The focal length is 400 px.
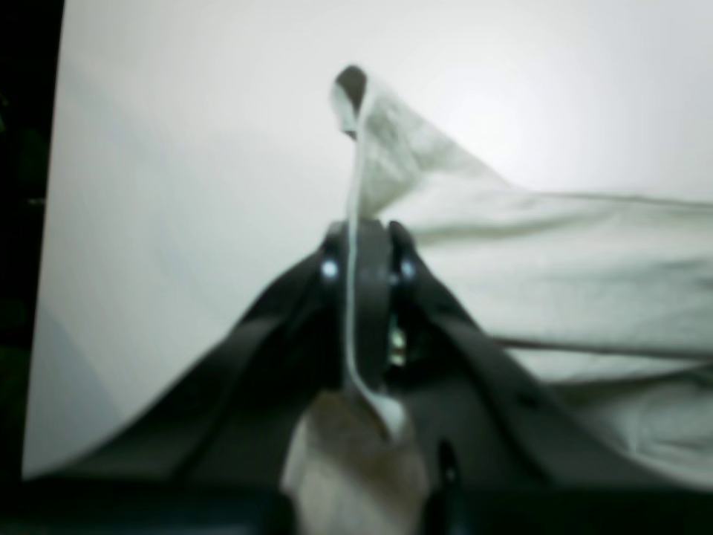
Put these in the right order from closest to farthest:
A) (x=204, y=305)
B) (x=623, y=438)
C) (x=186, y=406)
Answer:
1. (x=186, y=406)
2. (x=623, y=438)
3. (x=204, y=305)

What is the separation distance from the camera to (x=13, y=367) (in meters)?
1.229

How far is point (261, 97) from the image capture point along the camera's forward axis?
0.230 meters

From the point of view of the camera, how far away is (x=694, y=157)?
0.162 metres

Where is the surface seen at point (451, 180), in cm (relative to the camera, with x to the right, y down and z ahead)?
(4.3, -4.0, 18.4)

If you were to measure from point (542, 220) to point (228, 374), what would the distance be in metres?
0.157

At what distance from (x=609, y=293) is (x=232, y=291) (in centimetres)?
18.5

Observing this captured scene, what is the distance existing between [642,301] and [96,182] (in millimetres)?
312

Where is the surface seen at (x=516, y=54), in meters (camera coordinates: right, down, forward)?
(0.075, -0.099, 0.187)

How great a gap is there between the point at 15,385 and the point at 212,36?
4.865 feet

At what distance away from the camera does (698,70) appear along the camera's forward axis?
163 millimetres

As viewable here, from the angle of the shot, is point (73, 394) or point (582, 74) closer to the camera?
point (582, 74)

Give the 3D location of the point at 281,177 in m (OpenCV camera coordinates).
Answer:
(-0.041, -0.049, 0.222)

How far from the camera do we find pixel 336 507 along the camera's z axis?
0.189 meters

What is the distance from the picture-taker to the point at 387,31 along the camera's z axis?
0.688 feet

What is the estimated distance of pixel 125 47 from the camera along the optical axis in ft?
0.870

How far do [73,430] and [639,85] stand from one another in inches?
14.02

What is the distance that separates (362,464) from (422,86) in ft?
0.604

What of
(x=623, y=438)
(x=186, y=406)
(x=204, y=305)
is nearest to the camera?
(x=186, y=406)

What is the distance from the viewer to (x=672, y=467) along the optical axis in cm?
16.0

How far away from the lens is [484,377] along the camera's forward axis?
0.068 meters

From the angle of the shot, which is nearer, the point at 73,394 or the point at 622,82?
the point at 622,82
